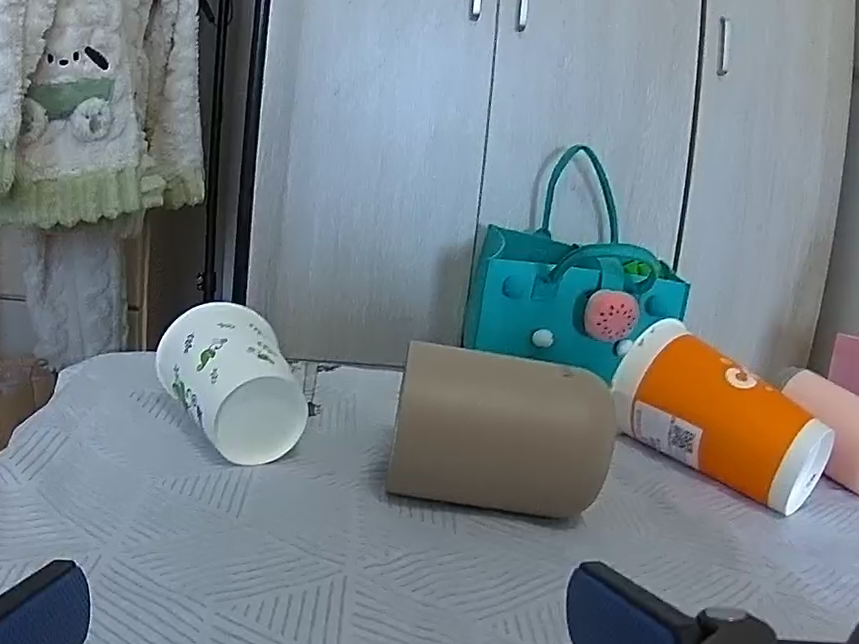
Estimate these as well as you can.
From which side of the photo should a sideways-moving cover start so that the white cup near column 219, row 360 stays visible longer than the orange cup near column 686, row 401, left or right?
Answer:
right
In a pixel editor, which arrow, right or left, would you hold to drag a marker placed on the white cup near column 219, row 360 over to the orange cup near column 686, row 401?
Answer:
right
